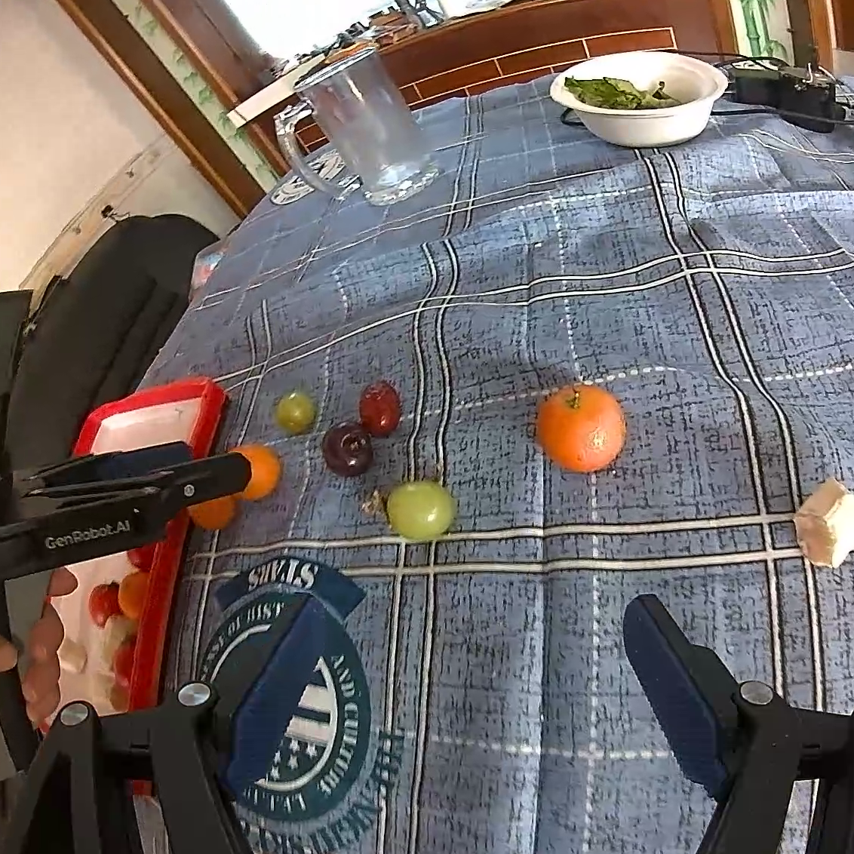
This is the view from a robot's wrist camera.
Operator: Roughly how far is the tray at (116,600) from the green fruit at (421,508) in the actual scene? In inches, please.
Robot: 9.5 in
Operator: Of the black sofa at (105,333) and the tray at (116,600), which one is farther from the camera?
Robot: the black sofa
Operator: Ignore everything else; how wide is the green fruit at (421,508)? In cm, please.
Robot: 3.1 cm
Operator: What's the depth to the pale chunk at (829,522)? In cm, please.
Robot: 12.2 cm
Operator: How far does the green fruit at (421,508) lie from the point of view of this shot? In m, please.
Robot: 0.190 m
